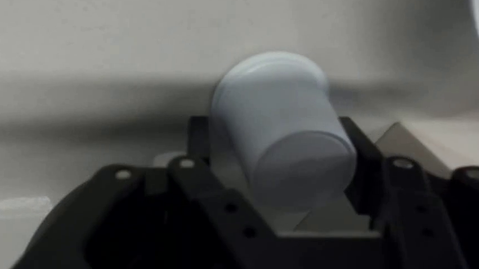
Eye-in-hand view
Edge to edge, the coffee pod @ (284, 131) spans 3.9 centimeters.
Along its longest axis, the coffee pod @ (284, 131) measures 6.1 centimeters.
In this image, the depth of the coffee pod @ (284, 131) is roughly 13.7 centimeters.
